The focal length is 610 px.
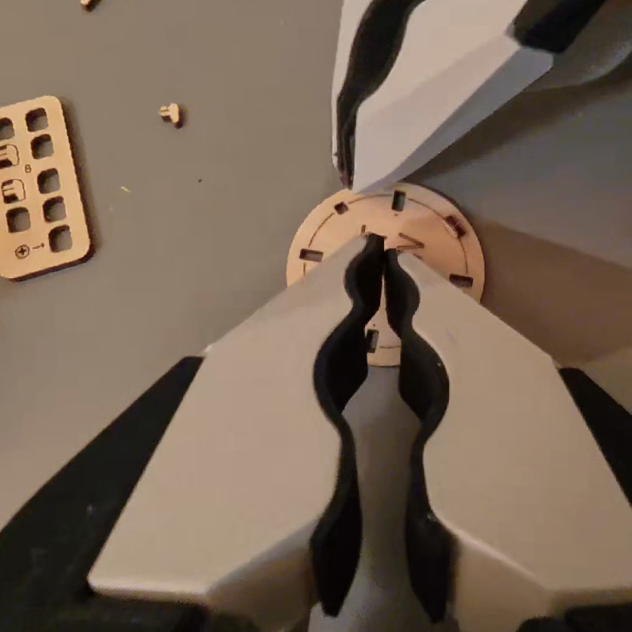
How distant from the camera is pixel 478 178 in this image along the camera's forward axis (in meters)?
0.170

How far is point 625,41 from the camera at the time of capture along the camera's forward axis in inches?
5.16

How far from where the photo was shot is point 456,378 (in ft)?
0.299

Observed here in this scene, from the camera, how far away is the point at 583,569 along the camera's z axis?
0.207 ft

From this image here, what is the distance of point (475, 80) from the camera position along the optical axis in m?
0.111

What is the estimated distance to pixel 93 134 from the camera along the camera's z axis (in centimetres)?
18.8
